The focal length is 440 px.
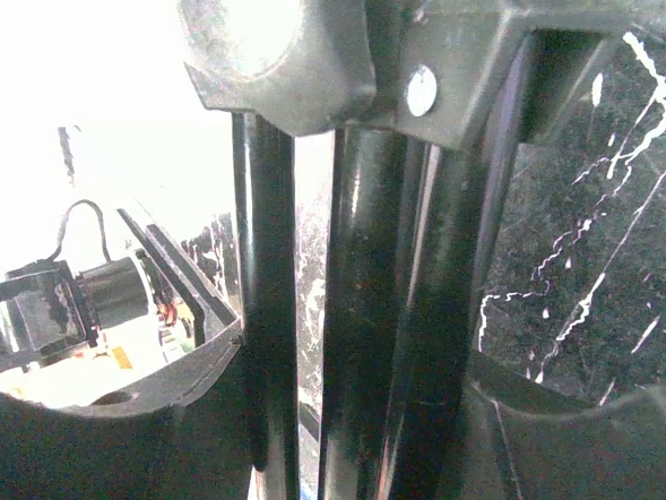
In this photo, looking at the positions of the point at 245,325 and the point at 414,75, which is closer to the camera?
the point at 414,75

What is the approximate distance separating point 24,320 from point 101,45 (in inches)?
9.15

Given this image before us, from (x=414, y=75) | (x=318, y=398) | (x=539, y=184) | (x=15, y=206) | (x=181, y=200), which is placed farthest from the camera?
(x=15, y=206)

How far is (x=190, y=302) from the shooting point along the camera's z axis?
37.2 cm

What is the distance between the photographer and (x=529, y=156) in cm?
11.5

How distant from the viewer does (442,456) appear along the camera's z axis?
0.09 metres

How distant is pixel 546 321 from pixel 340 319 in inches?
2.70

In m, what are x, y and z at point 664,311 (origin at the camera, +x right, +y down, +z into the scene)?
(0.077, 0.014, 0.100)

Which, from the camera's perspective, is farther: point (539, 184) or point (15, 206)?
point (15, 206)

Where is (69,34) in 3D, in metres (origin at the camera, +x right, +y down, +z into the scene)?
(-0.259, -0.212, 0.440)

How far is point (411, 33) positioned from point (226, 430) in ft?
0.26

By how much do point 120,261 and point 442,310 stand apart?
40.5 cm

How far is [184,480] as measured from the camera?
0.215 feet

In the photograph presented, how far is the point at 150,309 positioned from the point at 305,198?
0.29 metres

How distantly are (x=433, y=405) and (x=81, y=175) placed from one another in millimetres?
653

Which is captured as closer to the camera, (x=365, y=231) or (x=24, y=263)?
(x=365, y=231)

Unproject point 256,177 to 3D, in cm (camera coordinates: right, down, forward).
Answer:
(-1.4, -1.3, 8.3)

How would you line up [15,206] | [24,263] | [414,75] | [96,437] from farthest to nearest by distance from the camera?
[15,206] > [24,263] > [414,75] > [96,437]

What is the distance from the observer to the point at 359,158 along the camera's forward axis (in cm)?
7.8

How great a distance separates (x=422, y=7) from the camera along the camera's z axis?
0.06 m

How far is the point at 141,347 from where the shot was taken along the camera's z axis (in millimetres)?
607

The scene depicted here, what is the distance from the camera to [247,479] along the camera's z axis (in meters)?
0.10

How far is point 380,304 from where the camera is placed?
0.284 feet
